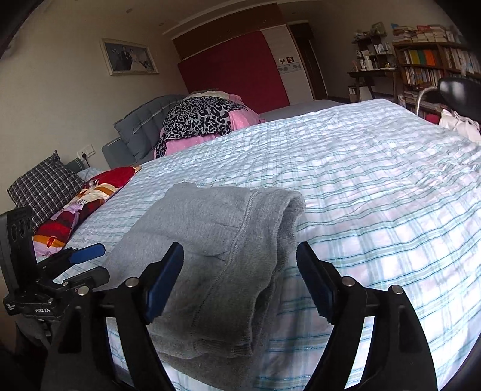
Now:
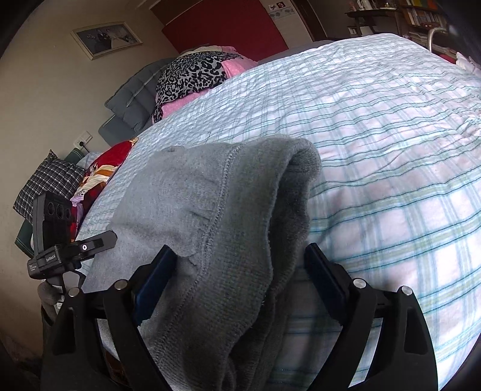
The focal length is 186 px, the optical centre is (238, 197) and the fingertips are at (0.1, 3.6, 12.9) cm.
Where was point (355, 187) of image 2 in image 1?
[327, 225]
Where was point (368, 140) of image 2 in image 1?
[342, 196]
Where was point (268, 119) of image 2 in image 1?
[267, 174]
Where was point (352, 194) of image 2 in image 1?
[325, 229]
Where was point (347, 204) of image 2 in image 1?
[321, 234]
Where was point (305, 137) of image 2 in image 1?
[296, 190]
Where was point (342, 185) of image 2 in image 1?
[318, 224]
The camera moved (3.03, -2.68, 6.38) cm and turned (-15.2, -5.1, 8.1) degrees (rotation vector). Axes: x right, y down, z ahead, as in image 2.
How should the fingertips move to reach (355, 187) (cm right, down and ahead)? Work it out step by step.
Same point in image 1: (327, 225)
Lens distortion: too large to triangulate
Depth ≈ 12.3 cm
Right of the camera ≈ 9.1 cm
Down from the camera ≈ -0.7 cm
Offset = (right, down, depth) − fingertips = (9.1, -0.7, 12.3) − (0.1, 3.6, 12.9) = (9.0, -4.3, -0.6) cm
If I closed now, would that point be between the fingertips? no
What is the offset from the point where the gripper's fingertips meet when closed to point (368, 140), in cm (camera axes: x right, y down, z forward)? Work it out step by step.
Same point in image 1: (342, 196)
Lens distortion: too large to triangulate
Depth ≈ 15.3 cm
Right of the camera ≈ 13.7 cm
Down from the camera ≈ -5.9 cm
Offset = (right, down, depth) − fingertips = (13.7, -5.9, 15.3) − (0.1, 3.6, 12.9) = (13.6, -9.5, 2.4) cm
If I closed now, would that point be between the fingertips? no
